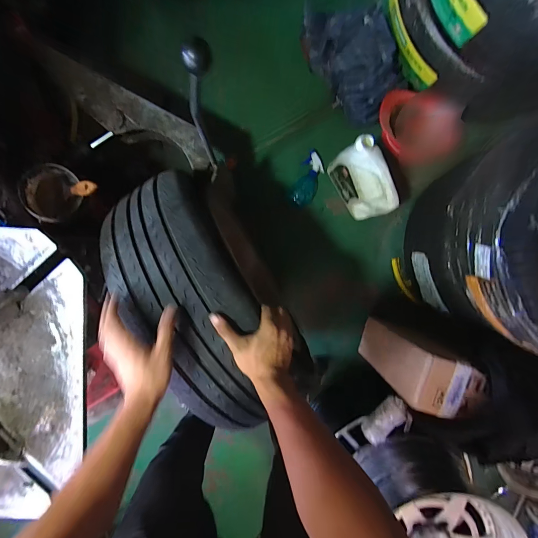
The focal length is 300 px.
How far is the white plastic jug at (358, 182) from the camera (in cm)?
93.8
